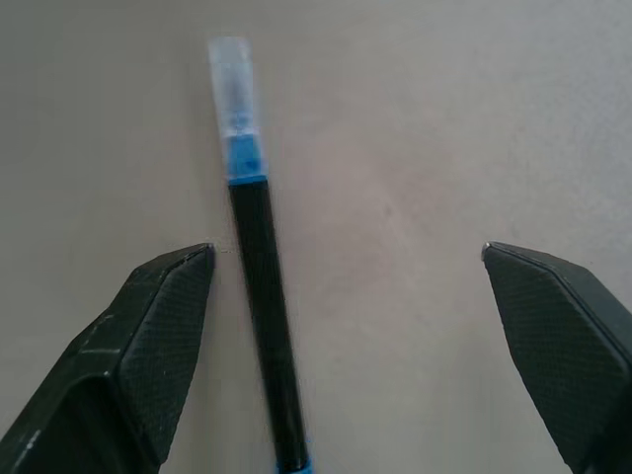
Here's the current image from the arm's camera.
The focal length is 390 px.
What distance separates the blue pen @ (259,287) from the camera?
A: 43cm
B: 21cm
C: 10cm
C
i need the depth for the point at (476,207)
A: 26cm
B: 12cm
B
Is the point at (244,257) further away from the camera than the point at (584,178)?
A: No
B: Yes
A
